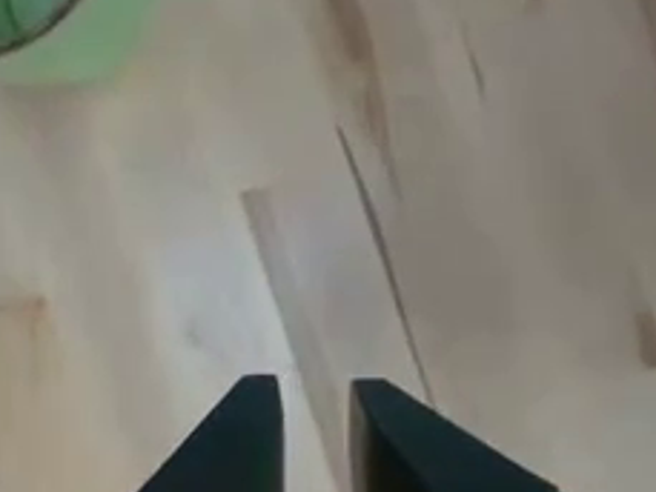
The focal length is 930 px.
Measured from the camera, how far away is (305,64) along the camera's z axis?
0.362 m

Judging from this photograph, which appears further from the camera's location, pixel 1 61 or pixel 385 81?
pixel 385 81

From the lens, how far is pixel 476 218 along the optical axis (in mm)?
357

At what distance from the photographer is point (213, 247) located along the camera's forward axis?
0.364 metres

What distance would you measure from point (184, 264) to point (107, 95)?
2.94 inches

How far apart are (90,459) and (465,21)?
226 millimetres

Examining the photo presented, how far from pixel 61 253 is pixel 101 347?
4.2cm

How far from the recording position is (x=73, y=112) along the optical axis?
36.9 cm

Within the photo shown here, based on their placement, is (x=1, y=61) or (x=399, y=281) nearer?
(x=1, y=61)

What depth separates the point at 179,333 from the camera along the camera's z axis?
365 millimetres

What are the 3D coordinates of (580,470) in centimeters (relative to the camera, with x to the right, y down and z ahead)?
(9.3, 8.4, 35.4)

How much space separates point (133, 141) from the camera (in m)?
0.367

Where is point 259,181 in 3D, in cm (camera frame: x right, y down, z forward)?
(-2.8, -2.5, 36.3)

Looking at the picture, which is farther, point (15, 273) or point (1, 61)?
point (15, 273)

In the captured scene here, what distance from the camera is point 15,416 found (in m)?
0.370

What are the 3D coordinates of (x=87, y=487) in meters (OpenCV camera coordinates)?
(-0.098, 0.098, 0.367)

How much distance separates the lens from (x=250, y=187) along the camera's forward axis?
0.363m

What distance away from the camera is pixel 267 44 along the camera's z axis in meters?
0.363

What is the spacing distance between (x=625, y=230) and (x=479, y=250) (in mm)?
53

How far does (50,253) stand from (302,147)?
4.35 inches

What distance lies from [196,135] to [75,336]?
0.309ft
